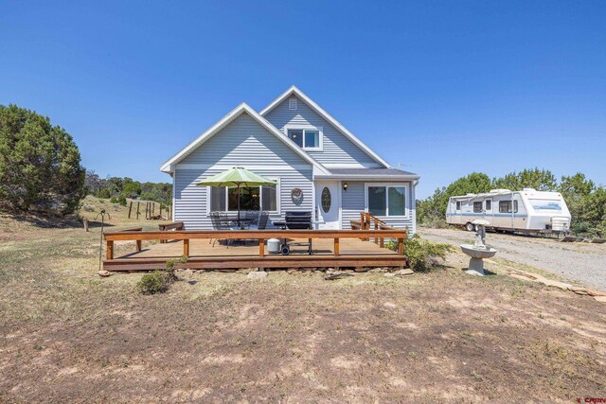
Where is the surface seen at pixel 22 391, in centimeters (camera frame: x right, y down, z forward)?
(-284, 191, 283)

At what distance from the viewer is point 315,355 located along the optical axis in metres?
3.52

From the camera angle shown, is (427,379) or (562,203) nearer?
(427,379)

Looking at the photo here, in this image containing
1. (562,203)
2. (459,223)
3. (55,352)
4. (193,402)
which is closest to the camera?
(193,402)

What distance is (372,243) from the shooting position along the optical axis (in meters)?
10.0

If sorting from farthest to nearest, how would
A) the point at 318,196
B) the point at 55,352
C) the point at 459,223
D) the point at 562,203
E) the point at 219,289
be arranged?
the point at 459,223 → the point at 562,203 → the point at 318,196 → the point at 219,289 → the point at 55,352

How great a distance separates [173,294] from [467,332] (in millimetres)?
5328

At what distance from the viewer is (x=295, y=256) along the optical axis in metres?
7.35

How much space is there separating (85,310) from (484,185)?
37.8 meters

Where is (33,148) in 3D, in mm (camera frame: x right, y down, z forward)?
(-17426, -3491, 18141)

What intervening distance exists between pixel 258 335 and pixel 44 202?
2342 cm

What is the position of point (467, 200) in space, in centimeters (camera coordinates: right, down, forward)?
(1303, -15, 2225)

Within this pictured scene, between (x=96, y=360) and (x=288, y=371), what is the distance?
236 cm

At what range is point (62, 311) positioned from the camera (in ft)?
15.8

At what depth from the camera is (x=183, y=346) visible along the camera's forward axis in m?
3.72

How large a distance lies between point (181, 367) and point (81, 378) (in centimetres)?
101

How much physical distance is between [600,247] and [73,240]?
25.6m

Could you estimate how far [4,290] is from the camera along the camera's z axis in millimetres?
5750

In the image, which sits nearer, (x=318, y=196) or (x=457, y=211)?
(x=318, y=196)

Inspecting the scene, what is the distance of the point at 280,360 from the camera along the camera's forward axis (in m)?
3.41

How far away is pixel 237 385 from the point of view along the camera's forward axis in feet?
9.63

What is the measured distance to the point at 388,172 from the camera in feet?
41.1

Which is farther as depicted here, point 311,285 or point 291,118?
point 291,118
